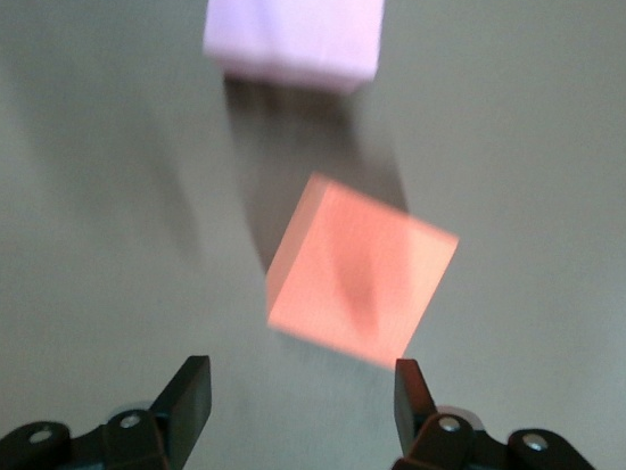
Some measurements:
(1) Tell me if pixel (595, 409) is nearer to the camera than 20 inches.
1. Yes 2. No
Solution: 1
(2) What's the camera's distance to pixel (291, 365)?
1. 10 inches 2. 6 inches
Solution: 1
(3) What's the camera's distance to pixel (150, 126)?
1. 16 inches 2. 8 inches
Solution: 2
(4) Depth to pixel (327, 98), please.
1. 9 inches 2. 5 inches 3. 3 inches 4. 2 inches
Solution: 1
(5) Need depth of pixel (237, 140) from the camera.
1. 4 inches 2. 2 inches 3. 9 inches 4. 6 inches
Solution: 3
(6) What's the depth to pixel (130, 43)?
1. 28 inches 2. 15 inches 3. 4 inches 4. 8 inches
Solution: 4
(7) I need to know: is pixel (18, 290) over 6 inches from the camera?
1. Yes 2. No
Solution: 1
